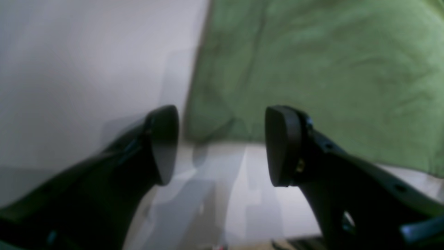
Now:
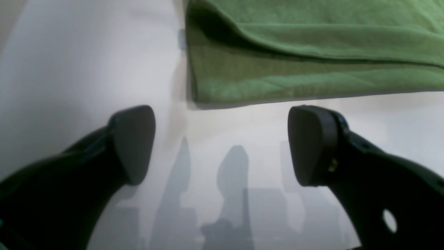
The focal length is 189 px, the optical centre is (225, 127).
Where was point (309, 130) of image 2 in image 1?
on the gripper
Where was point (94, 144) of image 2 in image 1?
on the gripper
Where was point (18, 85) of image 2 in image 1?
out of view
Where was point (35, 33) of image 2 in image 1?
out of view
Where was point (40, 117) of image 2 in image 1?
out of view
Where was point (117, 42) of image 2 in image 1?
out of view
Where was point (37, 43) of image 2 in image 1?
out of view
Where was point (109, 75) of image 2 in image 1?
out of view
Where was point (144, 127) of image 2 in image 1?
on the gripper
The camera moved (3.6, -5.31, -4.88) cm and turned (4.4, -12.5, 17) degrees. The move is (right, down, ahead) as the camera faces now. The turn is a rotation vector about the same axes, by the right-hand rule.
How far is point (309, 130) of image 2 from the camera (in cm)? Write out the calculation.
Same point in image 1: it moves with the camera, so can't triangulate
Estimated depth ≈ 7.4 cm
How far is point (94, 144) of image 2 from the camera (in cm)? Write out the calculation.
Same point in image 1: it moves with the camera, so can't triangulate
Estimated depth ≈ 6.2 cm
